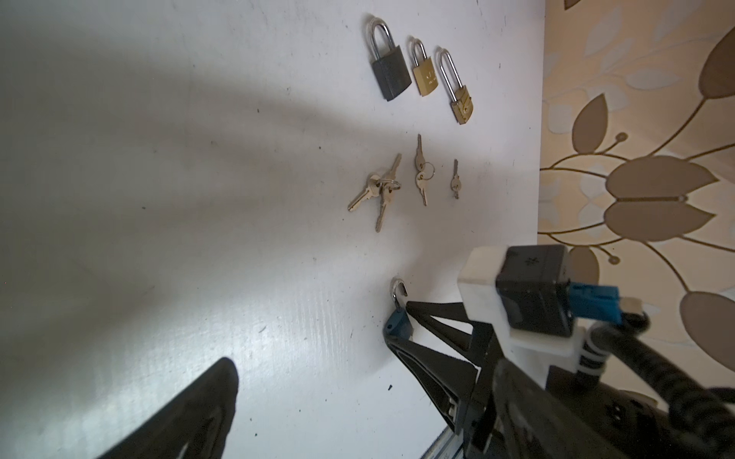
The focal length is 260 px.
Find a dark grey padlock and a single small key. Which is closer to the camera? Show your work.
Dark grey padlock: pixel (391, 77), depth: about 20.0 cm
Single small key: pixel (456, 183), depth: about 29.3 cm
Depths: 20.0 < 29.3
Closer: dark grey padlock
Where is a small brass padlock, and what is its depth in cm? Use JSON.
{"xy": [426, 79], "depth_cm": 23.4}
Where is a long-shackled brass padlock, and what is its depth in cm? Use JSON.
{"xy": [461, 105], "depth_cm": 27.9}
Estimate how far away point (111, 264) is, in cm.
10.4
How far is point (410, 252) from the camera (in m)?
0.24
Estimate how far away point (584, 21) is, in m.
0.53
